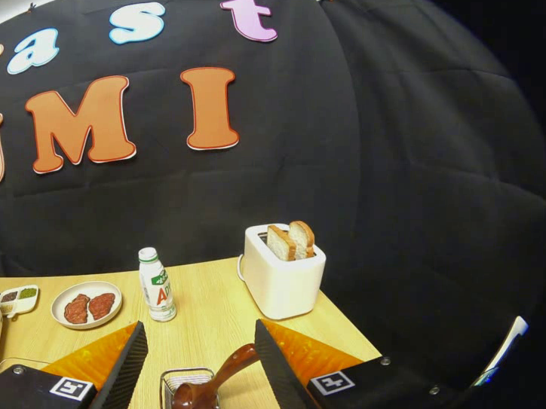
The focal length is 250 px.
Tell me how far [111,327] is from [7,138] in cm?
73.1

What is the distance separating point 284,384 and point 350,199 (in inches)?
33.63

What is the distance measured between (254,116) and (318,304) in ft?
1.938

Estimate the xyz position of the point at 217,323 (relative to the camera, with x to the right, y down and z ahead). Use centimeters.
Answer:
(-9.6, 27.3, 42.7)

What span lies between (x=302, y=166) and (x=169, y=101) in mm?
463

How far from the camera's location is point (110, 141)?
53.4 cm

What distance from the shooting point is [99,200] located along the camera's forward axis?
56.1 centimetres

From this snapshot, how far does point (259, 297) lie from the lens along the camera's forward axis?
460mm

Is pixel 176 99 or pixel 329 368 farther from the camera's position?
pixel 176 99

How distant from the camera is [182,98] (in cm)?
58.6

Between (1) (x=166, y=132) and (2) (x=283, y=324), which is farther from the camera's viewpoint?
(1) (x=166, y=132)

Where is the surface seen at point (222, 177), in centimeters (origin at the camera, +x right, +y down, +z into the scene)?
(-14.5, -9.0, 68.7)

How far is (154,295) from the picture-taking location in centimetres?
38.6

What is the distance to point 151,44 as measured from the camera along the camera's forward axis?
0.504 m

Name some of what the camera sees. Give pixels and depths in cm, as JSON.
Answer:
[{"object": "chopstick holder", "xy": [172, 383], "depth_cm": 25.7}]

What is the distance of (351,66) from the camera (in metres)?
0.747

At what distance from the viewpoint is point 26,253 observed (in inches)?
18.70

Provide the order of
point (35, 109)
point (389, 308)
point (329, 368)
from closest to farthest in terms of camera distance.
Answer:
point (329, 368) < point (35, 109) < point (389, 308)
